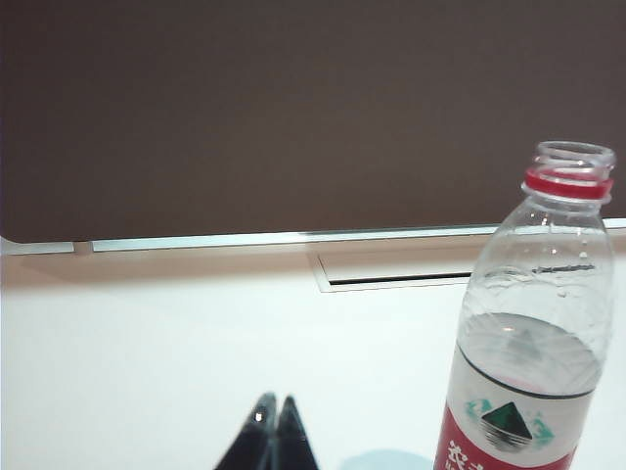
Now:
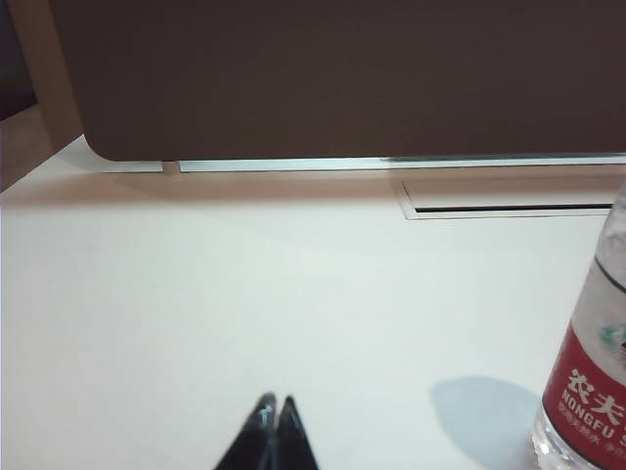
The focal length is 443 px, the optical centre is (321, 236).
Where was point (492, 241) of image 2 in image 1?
[399, 311]
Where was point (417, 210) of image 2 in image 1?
[331, 282]
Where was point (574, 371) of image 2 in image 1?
[451, 443]
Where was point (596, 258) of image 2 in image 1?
[457, 340]
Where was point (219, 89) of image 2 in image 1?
[136, 172]
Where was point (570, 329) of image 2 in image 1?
[446, 405]
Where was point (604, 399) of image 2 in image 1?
[475, 468]
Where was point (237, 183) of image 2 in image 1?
[154, 262]
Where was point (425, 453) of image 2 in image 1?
out of view
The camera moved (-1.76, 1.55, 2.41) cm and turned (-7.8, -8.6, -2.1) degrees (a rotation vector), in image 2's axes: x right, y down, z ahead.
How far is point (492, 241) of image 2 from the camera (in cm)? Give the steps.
In image 1: (399, 311)
Lens distortion: small
With the camera's turn undone = (399, 311) rotated by (7.8, 8.6, 2.1) degrees = (467, 256)
Shift in x = 467 - 492 = -25 px
Pixels from centre = 467 - 321 = 146 px
Depth = (focal length * move right - pixels from centre * move ahead) / shift = (443 * (-1.76) - 146 * 2.41) / (-25) = (-779.68 - 351.86) / (-25) = -1131.54 / (-25) = 45.3 cm
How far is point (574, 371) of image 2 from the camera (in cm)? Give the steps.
In image 1: (451, 443)
Lens distortion: small
With the camera's turn undone = (451, 443) rotated by (7.8, 8.6, 2.1) degrees = (511, 388)
Shift in x = 511 - 574 = -63 px
Pixels from centre = 511 - 321 = 190 px
Depth = (focal length * move right - pixels from centre * move ahead) / shift = (443 * (-1.76) - 190 * 2.41) / (-63) = (-779.68 - 457.9) / (-63) = -1237.58 / (-63) = 19.6 cm
